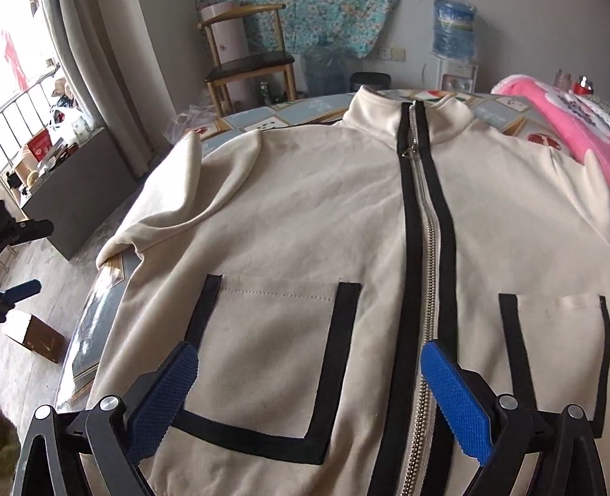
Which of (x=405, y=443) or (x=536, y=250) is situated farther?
(x=536, y=250)

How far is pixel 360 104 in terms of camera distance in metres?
0.32

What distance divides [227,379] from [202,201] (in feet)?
0.56

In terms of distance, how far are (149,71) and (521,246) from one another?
64.44 inches

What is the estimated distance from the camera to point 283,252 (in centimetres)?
21.1

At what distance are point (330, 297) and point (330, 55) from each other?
158.4 centimetres

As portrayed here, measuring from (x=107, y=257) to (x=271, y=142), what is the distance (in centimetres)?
23.0

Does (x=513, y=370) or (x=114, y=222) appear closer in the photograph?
(x=513, y=370)

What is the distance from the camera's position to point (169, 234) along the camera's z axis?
0.22m

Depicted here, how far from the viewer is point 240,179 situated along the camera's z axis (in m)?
0.27

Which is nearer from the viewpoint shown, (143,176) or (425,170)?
(425,170)

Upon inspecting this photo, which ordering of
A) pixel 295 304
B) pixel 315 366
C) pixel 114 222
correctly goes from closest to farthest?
1. pixel 315 366
2. pixel 295 304
3. pixel 114 222

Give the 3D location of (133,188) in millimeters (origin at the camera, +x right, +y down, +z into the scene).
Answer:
(-869, -318, 1201)

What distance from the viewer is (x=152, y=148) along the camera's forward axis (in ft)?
4.73

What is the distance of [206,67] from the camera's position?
1.38 m

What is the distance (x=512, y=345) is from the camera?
14.0 centimetres

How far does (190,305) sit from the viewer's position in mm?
189

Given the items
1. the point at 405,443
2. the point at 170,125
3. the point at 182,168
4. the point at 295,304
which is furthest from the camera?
the point at 170,125

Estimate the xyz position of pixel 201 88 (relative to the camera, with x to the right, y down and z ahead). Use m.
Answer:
(-0.619, -0.965, 1.383)

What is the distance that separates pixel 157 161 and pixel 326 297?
61.56 inches

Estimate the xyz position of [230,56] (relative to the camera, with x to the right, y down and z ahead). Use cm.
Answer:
(-42.4, -110.1, 127.4)

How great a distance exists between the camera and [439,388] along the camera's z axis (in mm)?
88

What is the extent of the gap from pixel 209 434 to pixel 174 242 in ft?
0.51
